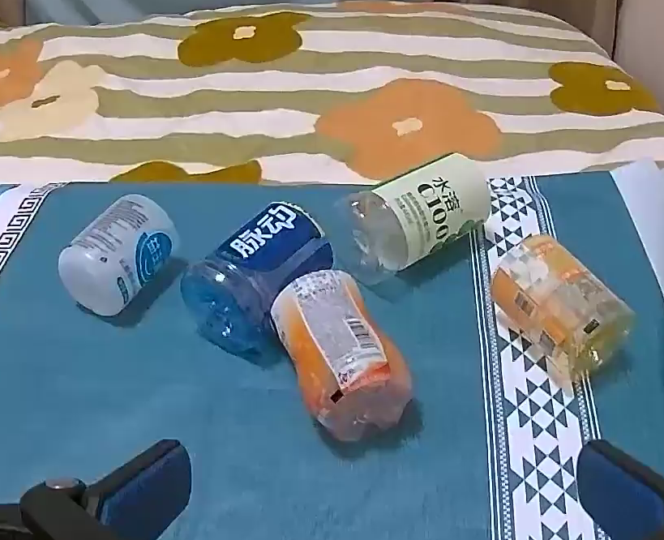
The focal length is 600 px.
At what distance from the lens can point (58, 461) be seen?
330 mm

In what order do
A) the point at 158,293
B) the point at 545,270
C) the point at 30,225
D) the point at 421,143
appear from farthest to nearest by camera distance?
the point at 421,143, the point at 30,225, the point at 158,293, the point at 545,270

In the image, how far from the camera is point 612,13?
1292 millimetres

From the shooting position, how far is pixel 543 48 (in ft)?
3.707

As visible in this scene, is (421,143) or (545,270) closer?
(545,270)

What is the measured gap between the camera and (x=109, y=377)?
376 millimetres

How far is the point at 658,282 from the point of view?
39.9 cm

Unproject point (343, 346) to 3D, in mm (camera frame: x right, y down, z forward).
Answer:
(6, 39, 312)

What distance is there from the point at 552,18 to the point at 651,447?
1259 millimetres

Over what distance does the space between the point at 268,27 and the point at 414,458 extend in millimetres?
1053

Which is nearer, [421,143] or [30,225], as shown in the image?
[30,225]

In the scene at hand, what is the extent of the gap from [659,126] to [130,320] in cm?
82.1

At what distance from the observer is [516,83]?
100.4 cm

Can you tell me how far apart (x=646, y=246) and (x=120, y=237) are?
39.3 cm

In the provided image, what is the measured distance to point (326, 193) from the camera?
1.676 ft

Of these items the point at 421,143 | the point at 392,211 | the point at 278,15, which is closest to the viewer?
the point at 392,211

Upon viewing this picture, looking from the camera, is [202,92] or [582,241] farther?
[202,92]

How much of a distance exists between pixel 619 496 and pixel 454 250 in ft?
1.160

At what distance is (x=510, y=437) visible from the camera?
0.328 metres

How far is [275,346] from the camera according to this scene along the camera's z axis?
1.263ft

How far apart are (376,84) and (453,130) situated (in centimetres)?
18.7

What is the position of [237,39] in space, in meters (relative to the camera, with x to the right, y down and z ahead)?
(-0.193, -0.462, 1.144)

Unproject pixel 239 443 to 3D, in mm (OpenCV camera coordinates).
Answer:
(-54, 99, 337)
